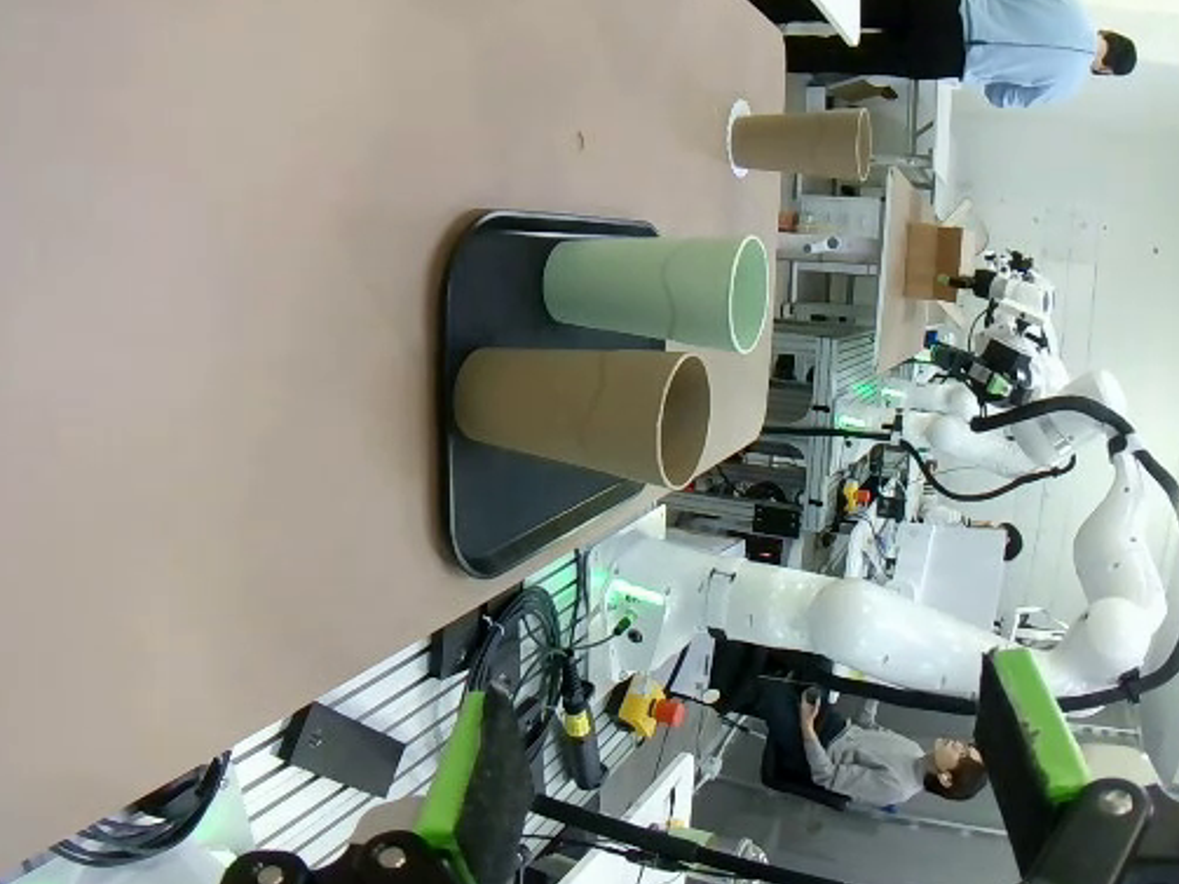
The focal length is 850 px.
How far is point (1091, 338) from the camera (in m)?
4.63
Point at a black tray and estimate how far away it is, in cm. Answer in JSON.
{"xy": [509, 502], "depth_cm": 64.0}
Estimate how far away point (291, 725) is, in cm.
61.7
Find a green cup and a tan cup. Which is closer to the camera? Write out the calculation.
Green cup: at (697, 291), depth ≈ 58.1 cm
Tan cup: at (612, 413), depth ≈ 50.1 cm
Depths: 50.1 < 58.1
Answer: tan cup
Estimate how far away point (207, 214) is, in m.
0.35
